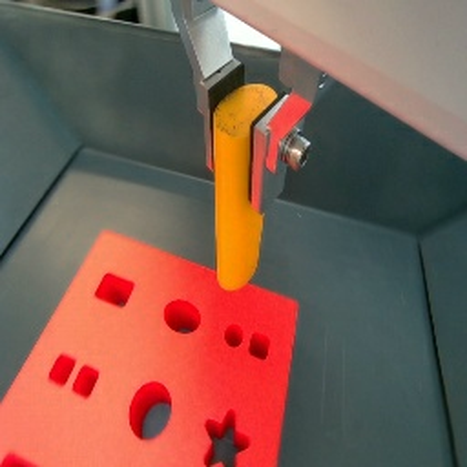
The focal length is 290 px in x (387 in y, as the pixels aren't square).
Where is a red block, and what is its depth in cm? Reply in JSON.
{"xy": [139, 329], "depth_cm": 27.4}
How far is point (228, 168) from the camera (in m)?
0.13
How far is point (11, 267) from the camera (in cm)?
36.0
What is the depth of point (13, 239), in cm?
38.0
